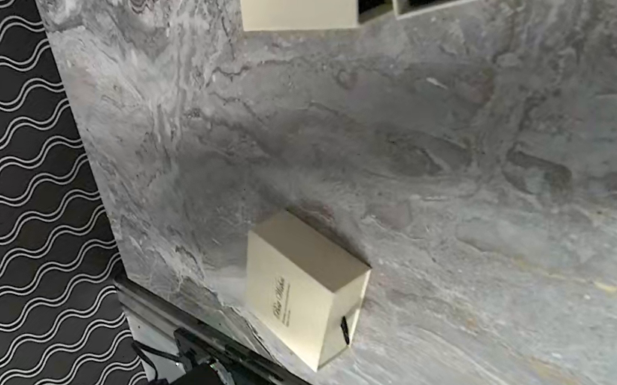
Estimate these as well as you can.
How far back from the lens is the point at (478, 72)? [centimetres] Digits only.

28

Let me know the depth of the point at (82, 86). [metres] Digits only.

0.60

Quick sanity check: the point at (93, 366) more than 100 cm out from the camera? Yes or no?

No

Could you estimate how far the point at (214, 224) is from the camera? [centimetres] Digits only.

49

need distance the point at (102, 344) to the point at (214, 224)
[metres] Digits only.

0.43

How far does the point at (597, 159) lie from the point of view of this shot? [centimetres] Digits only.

26

